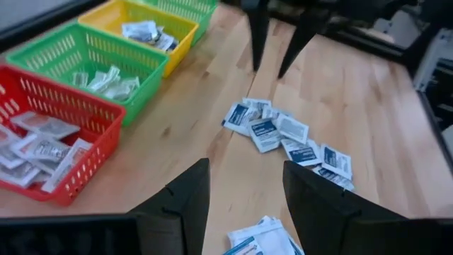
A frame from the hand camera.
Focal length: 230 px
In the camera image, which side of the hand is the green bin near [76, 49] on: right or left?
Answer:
Left
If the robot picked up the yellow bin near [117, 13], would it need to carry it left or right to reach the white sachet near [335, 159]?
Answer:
Right
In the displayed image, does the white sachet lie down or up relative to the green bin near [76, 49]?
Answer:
Down
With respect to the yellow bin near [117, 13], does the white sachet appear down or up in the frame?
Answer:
Down
